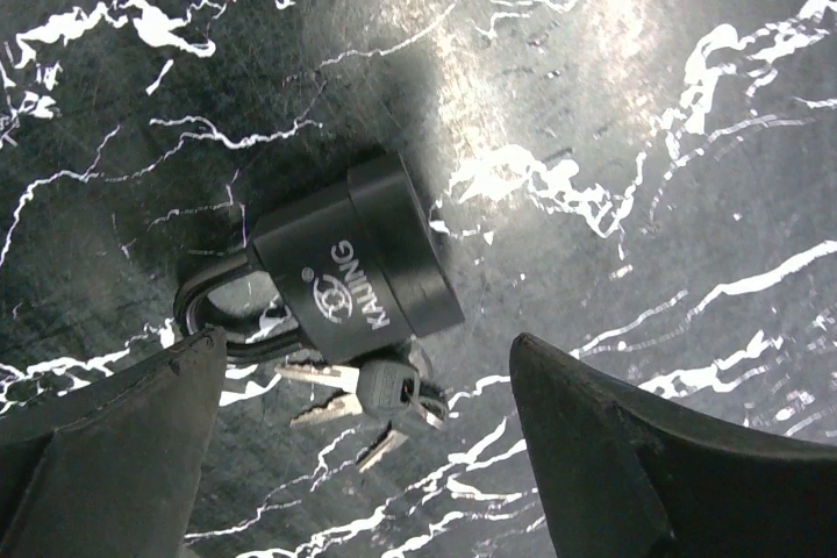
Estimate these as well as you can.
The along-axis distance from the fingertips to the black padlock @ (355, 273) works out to 12 mm.
